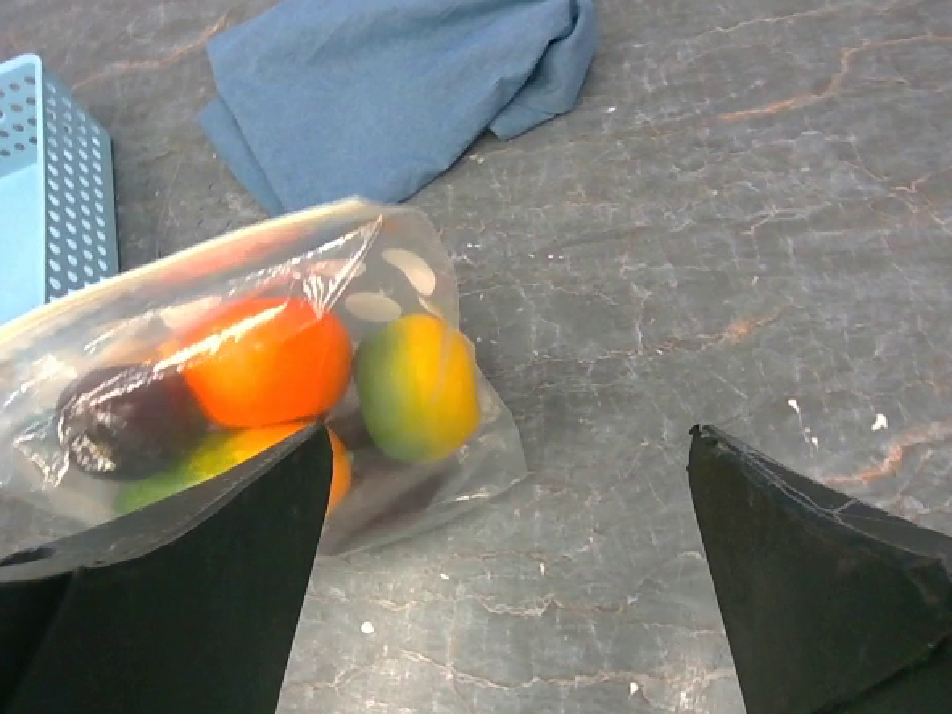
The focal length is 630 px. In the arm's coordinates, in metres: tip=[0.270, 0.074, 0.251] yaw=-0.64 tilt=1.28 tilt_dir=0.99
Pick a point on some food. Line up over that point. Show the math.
Food: at (131, 418)
Going straight down, the gripper lands at: (592, 543)
Gap right in the picture ≈ -0.173 m
Gap up in the picture ≈ 0.036 m
Picture right, in the arm's axes = (cos(yaw), sin(yaw)) = (cos(-0.64), sin(-0.64)) = (0.802, -0.597)
Picture up, in the arm's axes = (-sin(yaw), cos(yaw)) = (0.597, 0.802)
Move = gap right × picture right + gap up × picture up = -0.173 × (0.802, -0.597) + 0.036 × (0.597, 0.802) = (-0.117, 0.132) m
Target = tip + move = (0.270, 0.074) + (-0.117, 0.132) = (0.153, 0.206) m
Distance to move = √((-0.117)² + 0.132²) = 0.176 m
Lined up already (within 0.02 m)? 0.176 ≥ 0.02, so no
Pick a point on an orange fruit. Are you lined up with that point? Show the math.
Orange fruit: at (266, 360)
Going straight down, the gripper lands at: (592, 543)
Gap right in the picture ≈ -0.120 m
Gap up in the picture ≈ 0.060 m
Picture right, in the arm's axes = (cos(yaw), sin(yaw)) = (cos(-0.64), sin(-0.64)) = (0.802, -0.597)
Picture up, in the arm's axes = (-sin(yaw), cos(yaw)) = (0.597, 0.802)
Move = gap right × picture right + gap up × picture up = -0.120 × (0.802, -0.597) + 0.060 × (0.597, 0.802) = (-0.060, 0.120) m
Target = tip + move = (0.270, 0.074) + (-0.060, 0.120) = (0.210, 0.194) m
Distance to move = √((-0.060)² + 0.120²) = 0.134 m
Lined up (within 0.02 m)? 0.134 ≥ 0.02, so no
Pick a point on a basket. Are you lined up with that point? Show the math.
Basket: at (58, 239)
Going straight down, the gripper lands at: (592, 543)
Gap right in the picture ≈ -0.361 m
Gap up in the picture ≈ 0.210 m
Picture right, in the arm's axes = (cos(yaw), sin(yaw)) = (cos(-0.64), sin(-0.64)) = (0.802, -0.597)
Picture up, in the arm's axes = (-sin(yaw), cos(yaw)) = (0.597, 0.802)
Move = gap right × picture right + gap up × picture up = -0.361 × (0.802, -0.597) + 0.210 × (0.597, 0.802) = (-0.164, 0.384) m
Target = tip + move = (0.270, 0.074) + (-0.164, 0.384) = (0.106, 0.458) m
Distance to move = √((-0.164)² + 0.384²) = 0.418 m
Lined up (within 0.02 m)? 0.418 ≥ 0.02, so no
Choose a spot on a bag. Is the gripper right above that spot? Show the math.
Bag: at (166, 373)
Going straight down, the gripper lands at: (592, 543)
Gap right in the picture ≈ -0.157 m
Gap up in the picture ≈ 0.053 m
Picture right, in the arm's axes = (cos(yaw), sin(yaw)) = (cos(-0.64), sin(-0.64)) = (0.802, -0.597)
Picture up, in the arm's axes = (-sin(yaw), cos(yaw)) = (0.597, 0.802)
Move = gap right × picture right + gap up × picture up = -0.157 × (0.802, -0.597) + 0.053 × (0.597, 0.802) = (-0.094, 0.136) m
Target = tip + move = (0.270, 0.074) + (-0.094, 0.136) = (0.176, 0.210) m
Distance to move = √((-0.094)² + 0.136²) = 0.165 m
Lined up (within 0.02 m)? 0.165 ≥ 0.02, so no
